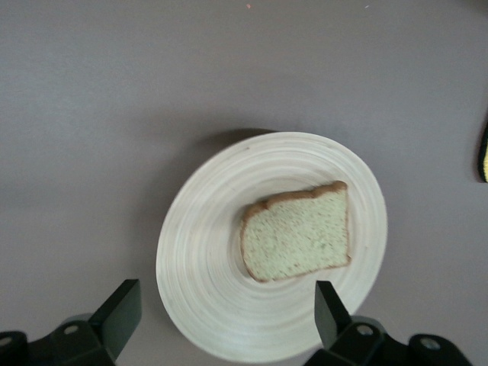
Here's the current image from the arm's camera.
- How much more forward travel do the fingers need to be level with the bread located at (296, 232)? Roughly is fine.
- about 0.20 m
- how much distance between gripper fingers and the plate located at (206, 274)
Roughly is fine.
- about 0.21 m
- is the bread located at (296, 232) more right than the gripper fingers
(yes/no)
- yes
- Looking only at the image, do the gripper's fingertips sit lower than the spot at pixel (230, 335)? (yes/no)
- no
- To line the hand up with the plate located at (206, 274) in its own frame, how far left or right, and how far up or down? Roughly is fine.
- 0.04 m left; 0.06 m down
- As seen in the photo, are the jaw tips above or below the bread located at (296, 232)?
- below
